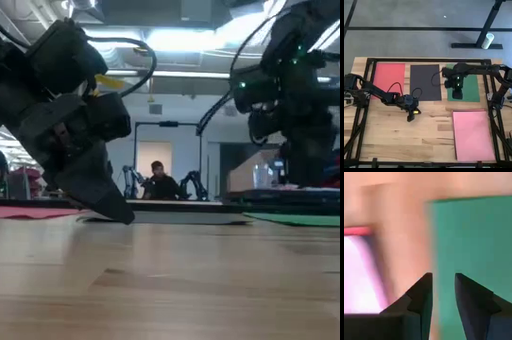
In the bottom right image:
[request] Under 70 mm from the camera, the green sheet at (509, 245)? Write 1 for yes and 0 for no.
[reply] 0
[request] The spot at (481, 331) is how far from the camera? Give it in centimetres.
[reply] I'd estimate 6.6 cm.
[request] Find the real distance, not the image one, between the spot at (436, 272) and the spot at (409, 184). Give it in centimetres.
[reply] Approximately 9.6 cm.
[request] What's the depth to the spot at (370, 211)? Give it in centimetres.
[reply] 17.9 cm from the camera.
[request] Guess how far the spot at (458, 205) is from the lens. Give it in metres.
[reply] I'd estimate 0.146 m.
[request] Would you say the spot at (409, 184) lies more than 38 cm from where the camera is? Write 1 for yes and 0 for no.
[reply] 0
